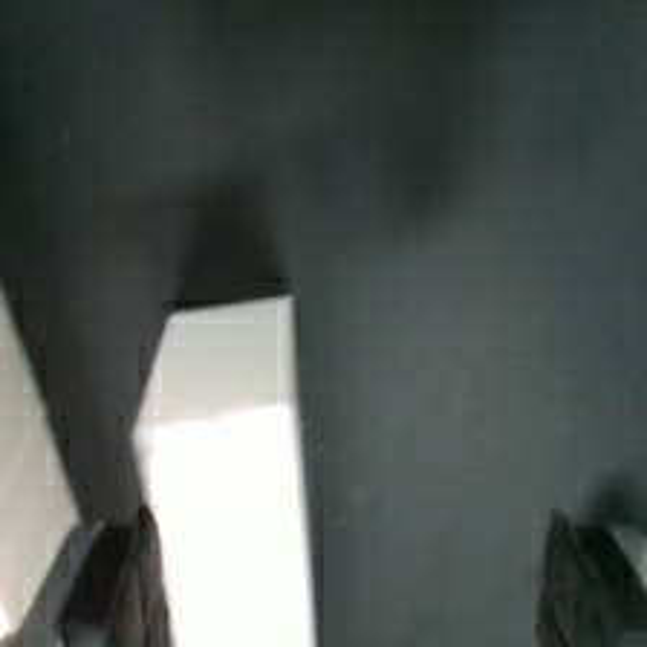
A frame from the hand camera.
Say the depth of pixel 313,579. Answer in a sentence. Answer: From the viewpoint of this photo, pixel 313,579 is 13.7 centimetres away.
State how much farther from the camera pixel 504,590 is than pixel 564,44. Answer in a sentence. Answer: The distance from the camera to pixel 504,590 exceeds that to pixel 564,44 by 3.9 centimetres.
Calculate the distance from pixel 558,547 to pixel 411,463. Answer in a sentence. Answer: distance from pixel 558,547 to pixel 411,463 is roughly 5.4 centimetres
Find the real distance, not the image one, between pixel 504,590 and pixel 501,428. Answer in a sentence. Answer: Going straight from pixel 504,590 to pixel 501,428 covers 3.5 centimetres.
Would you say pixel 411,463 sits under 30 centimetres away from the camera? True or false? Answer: True
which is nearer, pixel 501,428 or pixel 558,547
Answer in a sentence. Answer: When pixel 501,428 and pixel 558,547 are compared by distance to the camera, the closer is pixel 558,547.
